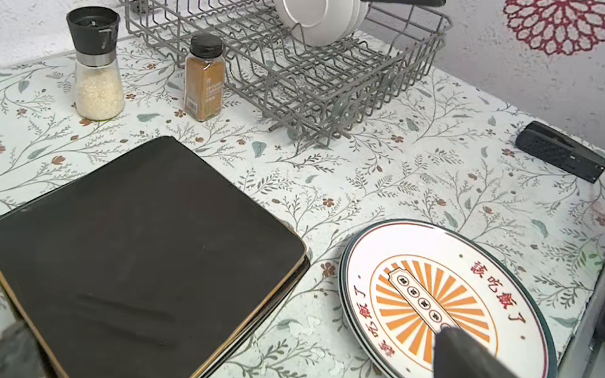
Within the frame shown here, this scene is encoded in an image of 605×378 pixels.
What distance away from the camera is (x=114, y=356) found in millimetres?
288

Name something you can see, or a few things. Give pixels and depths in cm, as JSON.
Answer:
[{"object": "small black block", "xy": [559, 151], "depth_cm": 65.3}, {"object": "orange sunburst", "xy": [441, 293], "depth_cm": 44.3}]

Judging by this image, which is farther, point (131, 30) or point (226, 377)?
point (131, 30)

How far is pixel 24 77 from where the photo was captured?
55.8cm

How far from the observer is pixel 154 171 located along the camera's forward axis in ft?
1.352

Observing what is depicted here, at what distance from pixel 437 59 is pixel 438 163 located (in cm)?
35.5

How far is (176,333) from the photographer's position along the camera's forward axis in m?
0.311

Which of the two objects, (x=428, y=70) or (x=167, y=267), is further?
(x=428, y=70)

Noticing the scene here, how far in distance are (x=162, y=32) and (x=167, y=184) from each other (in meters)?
0.437

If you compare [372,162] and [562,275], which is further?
[372,162]

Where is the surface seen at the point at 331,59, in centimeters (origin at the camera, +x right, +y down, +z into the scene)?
(4.9, -22.7, 76.6)

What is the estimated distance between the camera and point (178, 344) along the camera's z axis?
305mm

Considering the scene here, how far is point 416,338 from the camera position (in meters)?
0.405

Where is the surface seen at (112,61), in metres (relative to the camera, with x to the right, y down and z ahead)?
(-0.244, -0.152, 0.493)

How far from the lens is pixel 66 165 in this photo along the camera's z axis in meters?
0.464

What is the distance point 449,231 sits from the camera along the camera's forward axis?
0.487 meters

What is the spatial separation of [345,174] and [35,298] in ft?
1.210

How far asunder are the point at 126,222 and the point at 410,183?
359mm
